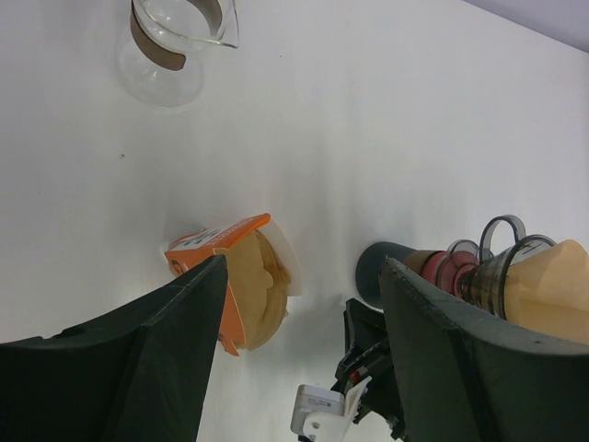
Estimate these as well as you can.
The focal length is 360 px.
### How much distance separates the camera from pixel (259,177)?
41.7 centimetres

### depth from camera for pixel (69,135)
33.1 centimetres

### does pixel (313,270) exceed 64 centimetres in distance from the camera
no

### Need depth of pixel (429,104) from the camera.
55.4 centimetres

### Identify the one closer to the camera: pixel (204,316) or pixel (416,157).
pixel (204,316)

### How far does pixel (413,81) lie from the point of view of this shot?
54.0 centimetres

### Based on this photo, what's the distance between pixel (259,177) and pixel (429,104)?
31.2 centimetres

